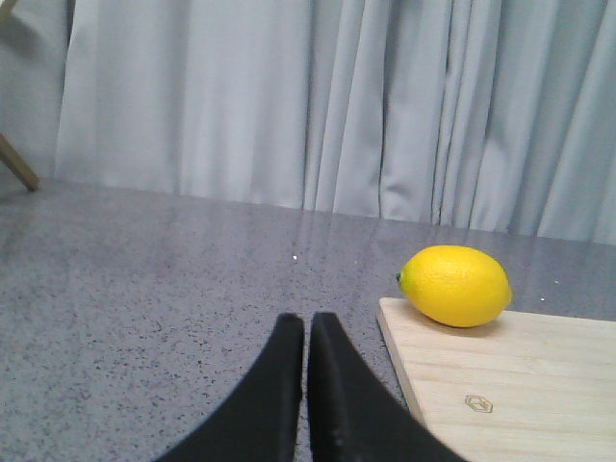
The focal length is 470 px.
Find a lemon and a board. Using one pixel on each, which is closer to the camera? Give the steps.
Lemon: pixel (456, 284), depth ~ 36.4 cm
Board: pixel (518, 387), depth ~ 32.2 cm
Comparison: 32.2 < 36.4
Closer: board
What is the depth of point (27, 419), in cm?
26.3
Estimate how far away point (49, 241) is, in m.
0.50
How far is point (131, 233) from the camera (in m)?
0.55
